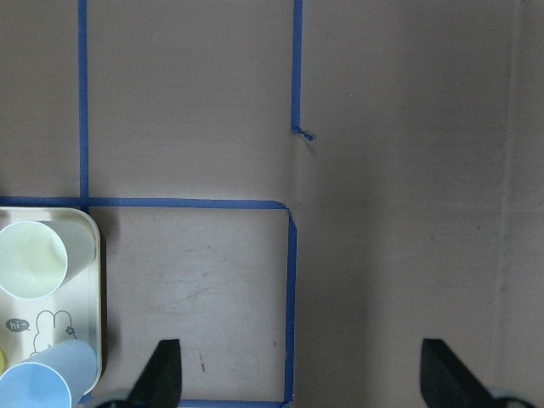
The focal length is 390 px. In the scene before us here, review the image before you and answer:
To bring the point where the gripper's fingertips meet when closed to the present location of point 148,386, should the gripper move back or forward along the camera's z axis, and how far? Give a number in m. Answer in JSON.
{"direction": "back", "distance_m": 0.048}

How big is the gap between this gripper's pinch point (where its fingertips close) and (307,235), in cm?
29.6

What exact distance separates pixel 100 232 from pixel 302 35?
1.055ft

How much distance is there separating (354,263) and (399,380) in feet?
0.493

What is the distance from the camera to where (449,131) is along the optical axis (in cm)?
44.4

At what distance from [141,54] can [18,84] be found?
0.146 metres

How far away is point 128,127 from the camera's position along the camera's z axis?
448 millimetres

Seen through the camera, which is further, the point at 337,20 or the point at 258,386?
the point at 258,386

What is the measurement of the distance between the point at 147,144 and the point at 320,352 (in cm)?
31.3

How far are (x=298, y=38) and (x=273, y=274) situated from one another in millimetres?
269

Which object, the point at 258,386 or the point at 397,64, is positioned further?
the point at 258,386

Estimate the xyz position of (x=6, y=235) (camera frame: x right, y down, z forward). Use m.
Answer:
(-0.263, 0.029, 0.386)

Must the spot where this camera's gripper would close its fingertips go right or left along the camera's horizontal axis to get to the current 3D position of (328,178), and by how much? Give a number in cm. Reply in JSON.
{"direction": "right", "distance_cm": 5.0}

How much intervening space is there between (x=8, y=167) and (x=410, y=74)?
1.548 feet

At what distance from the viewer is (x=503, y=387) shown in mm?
465

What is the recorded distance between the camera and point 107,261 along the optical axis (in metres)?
0.461

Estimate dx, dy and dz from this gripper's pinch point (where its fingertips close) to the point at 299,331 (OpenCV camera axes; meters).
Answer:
(0.017, 0.090, 0.302)

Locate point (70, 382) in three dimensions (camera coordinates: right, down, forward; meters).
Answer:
(-0.203, 0.177, 0.392)

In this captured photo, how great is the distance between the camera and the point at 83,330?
0.466 metres

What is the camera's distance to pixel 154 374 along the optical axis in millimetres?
118

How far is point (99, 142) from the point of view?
17.73 inches

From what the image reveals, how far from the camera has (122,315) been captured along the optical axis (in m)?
0.465

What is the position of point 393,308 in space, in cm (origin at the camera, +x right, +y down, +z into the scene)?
(13.9, 11.9, 45.9)

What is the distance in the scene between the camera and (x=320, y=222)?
453mm
